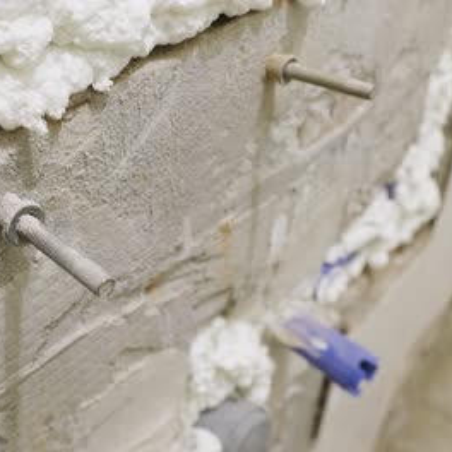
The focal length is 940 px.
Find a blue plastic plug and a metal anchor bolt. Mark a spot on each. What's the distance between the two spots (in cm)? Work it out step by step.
Blue plastic plug: at (333, 353), depth: about 80.3 cm
Metal anchor bolt: at (48, 243), depth: about 47.1 cm
Gap in the image plane: about 21.4 cm
Depth gap = 80.3 - 47.1 = 33.2 cm
Straight-line distance = sqrt(gap in the image plane^2 + depth gap^2) = sqrt(21.4^2 + 33.2^2) = 39.5 cm
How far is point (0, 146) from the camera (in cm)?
48.5
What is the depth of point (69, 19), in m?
0.48
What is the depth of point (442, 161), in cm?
103.0
